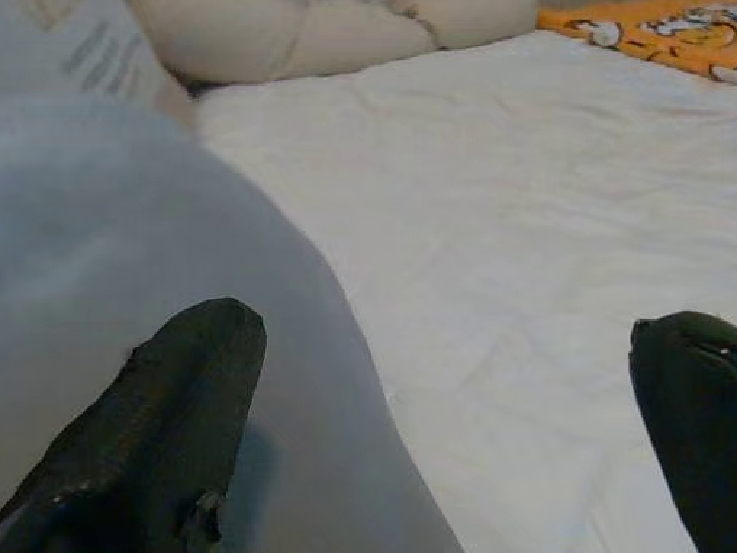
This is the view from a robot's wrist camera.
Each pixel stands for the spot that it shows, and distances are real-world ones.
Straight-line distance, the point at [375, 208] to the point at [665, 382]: 52.6 cm.
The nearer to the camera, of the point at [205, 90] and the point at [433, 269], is the point at [433, 269].
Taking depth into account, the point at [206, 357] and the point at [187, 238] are 10.8 cm apart.
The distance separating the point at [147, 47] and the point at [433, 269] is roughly 57.0 cm.
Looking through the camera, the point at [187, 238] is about 18.0 cm away.
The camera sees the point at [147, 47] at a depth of 82.4 cm.
